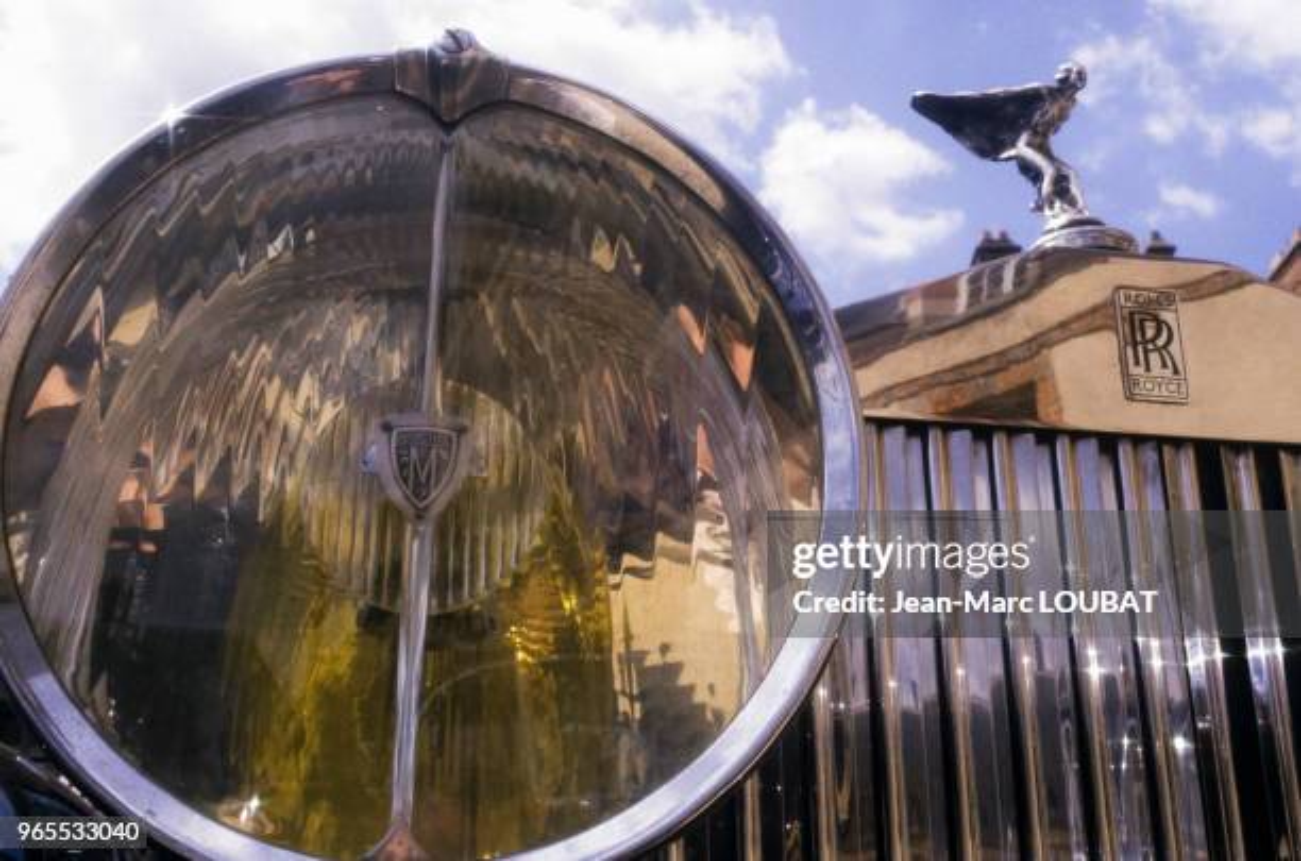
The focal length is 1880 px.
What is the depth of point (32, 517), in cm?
70.0
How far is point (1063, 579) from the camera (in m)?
0.910
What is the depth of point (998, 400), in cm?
92.3
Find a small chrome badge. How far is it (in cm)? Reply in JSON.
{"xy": [1151, 345], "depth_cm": 93.9}
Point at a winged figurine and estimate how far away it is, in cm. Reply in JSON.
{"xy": [1019, 134], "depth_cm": 102.2}
